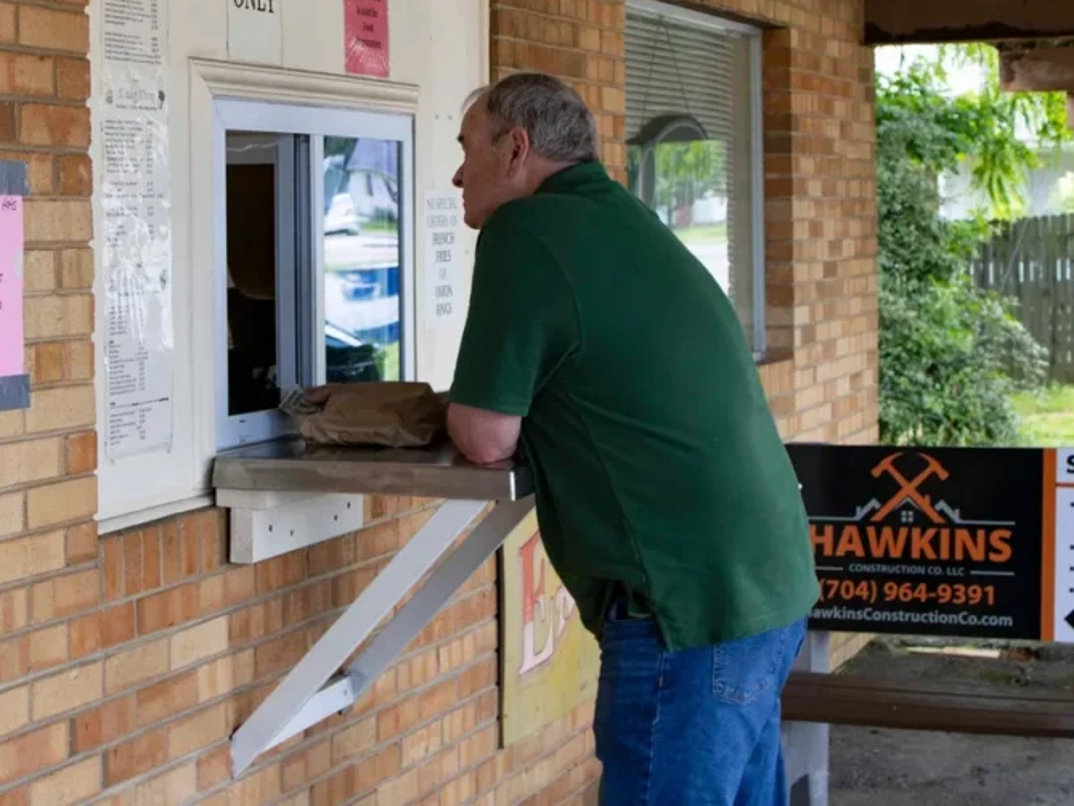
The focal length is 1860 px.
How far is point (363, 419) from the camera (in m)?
3.889
